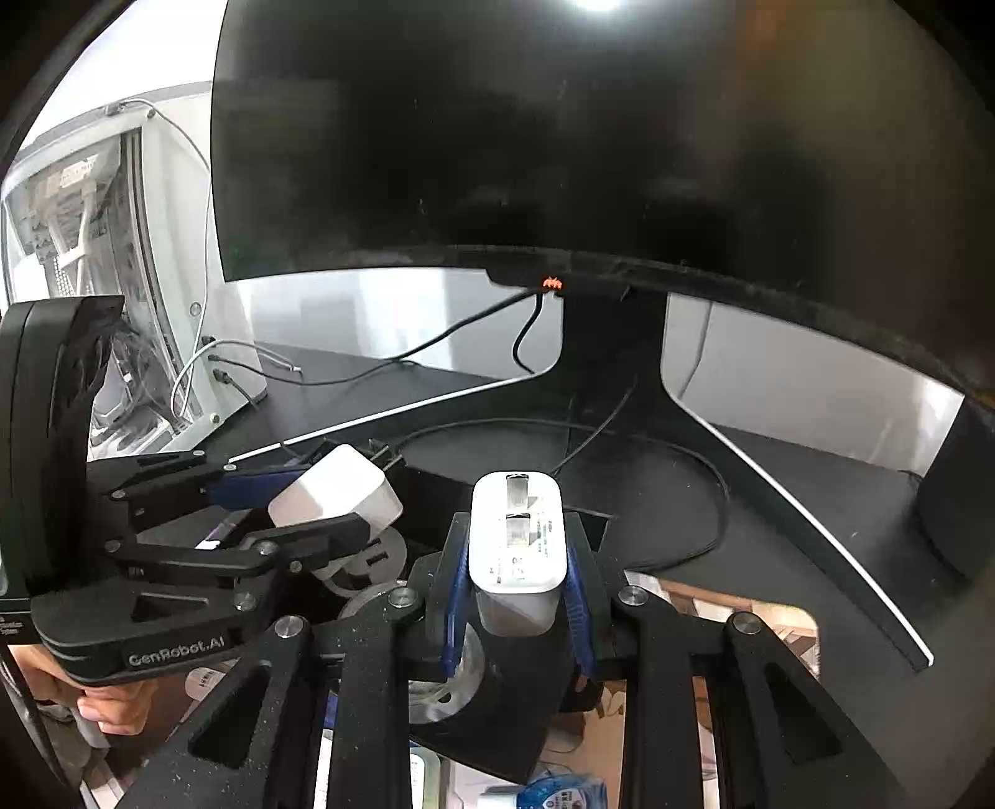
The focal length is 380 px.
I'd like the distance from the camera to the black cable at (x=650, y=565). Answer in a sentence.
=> The black cable at (x=650, y=565) lies at roughly 8.7 in from the camera.
